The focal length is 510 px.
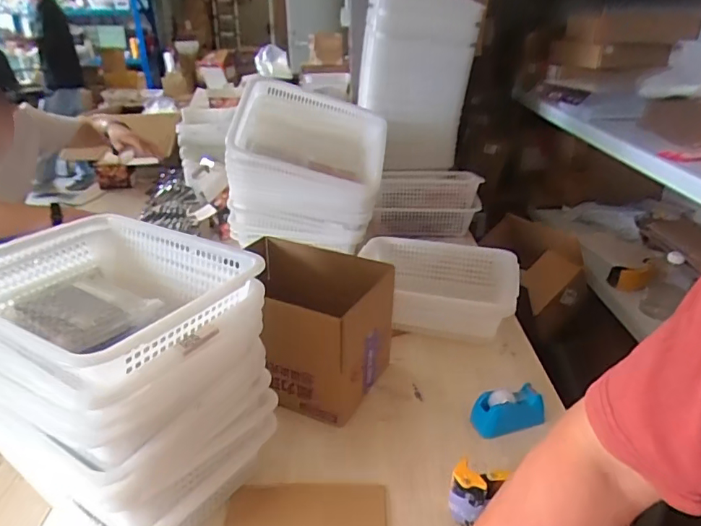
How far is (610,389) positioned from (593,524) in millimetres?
103

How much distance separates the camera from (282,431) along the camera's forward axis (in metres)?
0.828

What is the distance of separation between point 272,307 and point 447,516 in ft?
1.290

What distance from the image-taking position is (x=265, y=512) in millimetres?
705

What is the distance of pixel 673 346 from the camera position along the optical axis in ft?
1.021

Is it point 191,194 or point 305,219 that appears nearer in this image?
point 305,219

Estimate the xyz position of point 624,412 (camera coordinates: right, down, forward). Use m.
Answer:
(0.183, 0.100, 0.337)

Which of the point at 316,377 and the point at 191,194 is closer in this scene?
the point at 316,377

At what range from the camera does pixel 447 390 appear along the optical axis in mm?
958

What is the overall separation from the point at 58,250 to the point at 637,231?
1.908 m

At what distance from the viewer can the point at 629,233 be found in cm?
189.8

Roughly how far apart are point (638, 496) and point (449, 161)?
1875mm

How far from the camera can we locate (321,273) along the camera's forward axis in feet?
3.309

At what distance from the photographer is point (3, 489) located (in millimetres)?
648

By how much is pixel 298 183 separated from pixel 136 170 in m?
1.255

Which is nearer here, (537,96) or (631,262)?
(631,262)

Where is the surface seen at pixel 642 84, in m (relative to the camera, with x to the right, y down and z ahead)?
(1.014, -0.621, 1.753)

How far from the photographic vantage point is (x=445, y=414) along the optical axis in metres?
0.896

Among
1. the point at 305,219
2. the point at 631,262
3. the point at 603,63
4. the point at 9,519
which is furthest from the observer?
the point at 603,63

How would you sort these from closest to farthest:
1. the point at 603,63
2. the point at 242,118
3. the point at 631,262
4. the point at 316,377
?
the point at 316,377
the point at 242,118
the point at 631,262
the point at 603,63

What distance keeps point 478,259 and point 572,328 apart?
21.97 inches

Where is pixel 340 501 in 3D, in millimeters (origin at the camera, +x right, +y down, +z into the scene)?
(-14, 335, 711)

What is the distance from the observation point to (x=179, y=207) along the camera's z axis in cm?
166.7
